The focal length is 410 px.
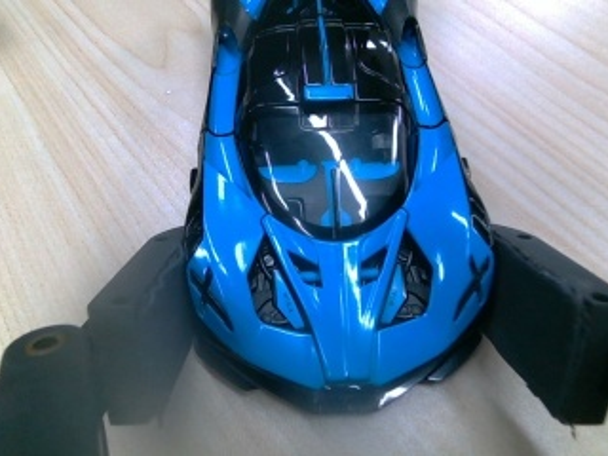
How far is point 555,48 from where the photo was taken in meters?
0.157

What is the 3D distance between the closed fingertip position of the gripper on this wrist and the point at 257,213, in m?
0.040

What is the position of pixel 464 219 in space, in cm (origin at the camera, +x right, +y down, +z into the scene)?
(3.0, -0.2, 7.9)

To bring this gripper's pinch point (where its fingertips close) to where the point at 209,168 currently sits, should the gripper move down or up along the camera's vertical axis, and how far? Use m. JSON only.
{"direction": "up", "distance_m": 0.018}

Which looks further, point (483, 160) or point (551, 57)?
point (551, 57)

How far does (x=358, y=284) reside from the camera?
7.2 centimetres

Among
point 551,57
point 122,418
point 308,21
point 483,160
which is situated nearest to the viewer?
point 122,418

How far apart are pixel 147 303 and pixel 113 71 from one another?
121 mm

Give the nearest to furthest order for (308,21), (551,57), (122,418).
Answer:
(122,418) < (308,21) < (551,57)

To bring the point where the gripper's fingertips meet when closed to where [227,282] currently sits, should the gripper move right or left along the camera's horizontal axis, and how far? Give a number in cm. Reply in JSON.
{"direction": "left", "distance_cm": 2.1}

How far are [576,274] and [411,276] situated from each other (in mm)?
26

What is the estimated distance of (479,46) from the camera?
0.517 feet

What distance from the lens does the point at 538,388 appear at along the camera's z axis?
7.1 centimetres

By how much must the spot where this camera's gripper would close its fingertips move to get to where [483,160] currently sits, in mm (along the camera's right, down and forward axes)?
(49, -28, 18)

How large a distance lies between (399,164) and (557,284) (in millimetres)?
33

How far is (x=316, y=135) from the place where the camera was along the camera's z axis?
8.0cm

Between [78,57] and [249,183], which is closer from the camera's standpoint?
[249,183]

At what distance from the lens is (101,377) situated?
6.2 centimetres

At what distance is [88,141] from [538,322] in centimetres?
13.6

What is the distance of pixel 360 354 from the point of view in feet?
0.228

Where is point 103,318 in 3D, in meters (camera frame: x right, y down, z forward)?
(-0.030, 0.013, 0.060)

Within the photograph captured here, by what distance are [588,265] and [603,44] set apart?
10.0 centimetres

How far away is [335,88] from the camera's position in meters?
0.082

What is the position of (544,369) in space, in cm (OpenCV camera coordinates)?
(4.0, 2.4, 6.9)

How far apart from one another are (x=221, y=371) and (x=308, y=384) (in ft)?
0.092

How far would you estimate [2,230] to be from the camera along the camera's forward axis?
11.8 centimetres
